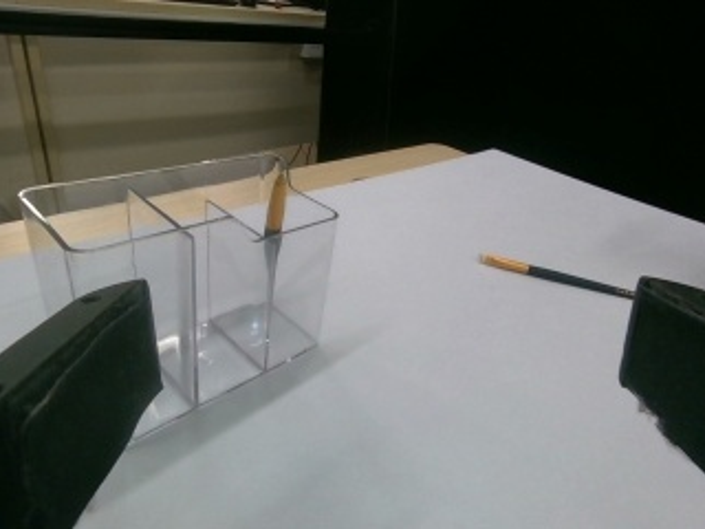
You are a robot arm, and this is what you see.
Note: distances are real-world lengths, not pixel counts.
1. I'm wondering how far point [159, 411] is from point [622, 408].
252 mm
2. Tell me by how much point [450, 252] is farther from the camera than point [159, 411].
207 mm
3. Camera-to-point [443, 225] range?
461 mm
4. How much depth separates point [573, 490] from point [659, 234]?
292 mm
